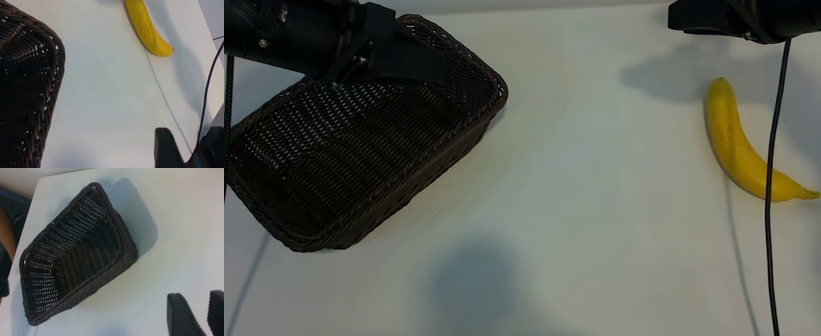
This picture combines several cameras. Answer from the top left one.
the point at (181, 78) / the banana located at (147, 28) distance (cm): 22.1
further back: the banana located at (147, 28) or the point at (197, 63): point at (197, 63)
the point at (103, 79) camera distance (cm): 36.0
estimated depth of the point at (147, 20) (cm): 42.2
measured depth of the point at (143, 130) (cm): 42.5
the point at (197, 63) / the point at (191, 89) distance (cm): 11.7
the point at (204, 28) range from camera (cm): 75.7
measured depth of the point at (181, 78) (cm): 56.0
